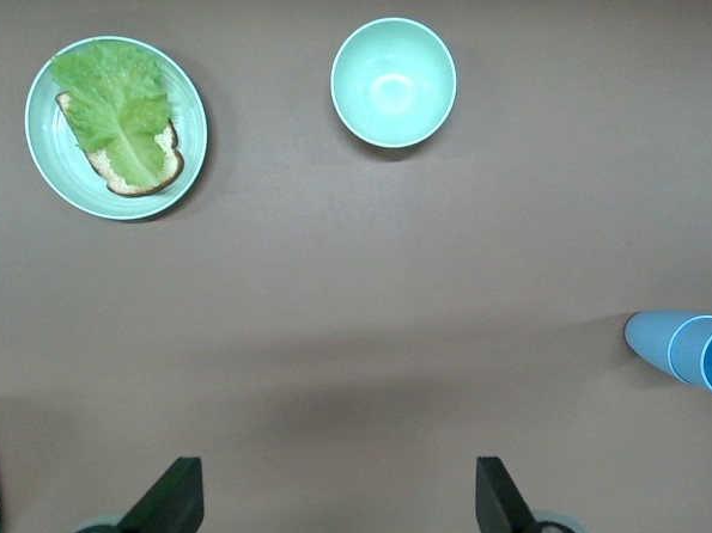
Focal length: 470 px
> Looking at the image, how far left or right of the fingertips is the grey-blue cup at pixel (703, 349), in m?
right by 0.336 m
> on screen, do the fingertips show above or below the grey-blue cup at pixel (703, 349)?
below
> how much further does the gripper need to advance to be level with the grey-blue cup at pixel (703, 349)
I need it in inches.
11.2 in
